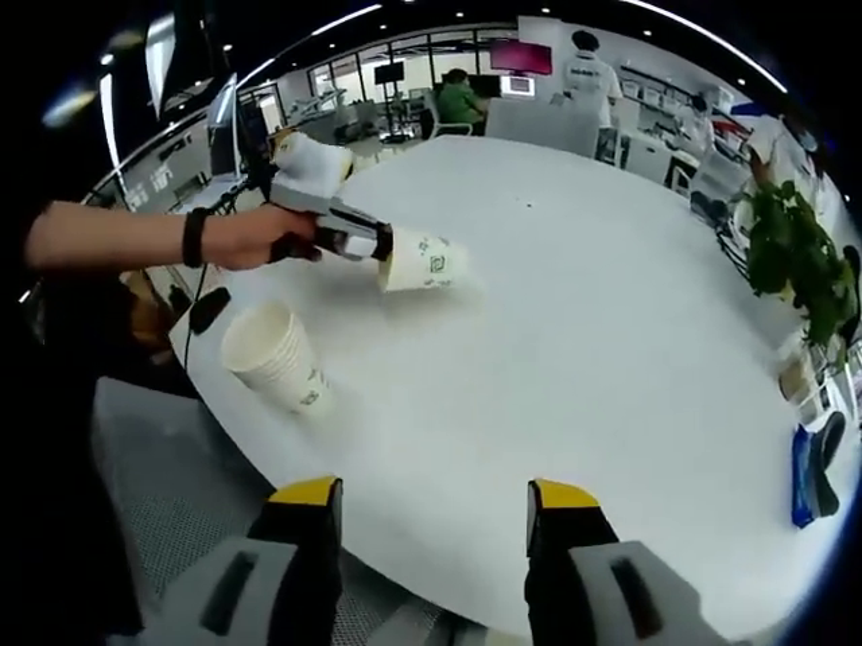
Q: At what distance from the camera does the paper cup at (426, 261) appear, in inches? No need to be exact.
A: 11 inches
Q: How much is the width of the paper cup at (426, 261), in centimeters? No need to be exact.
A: 6 centimeters
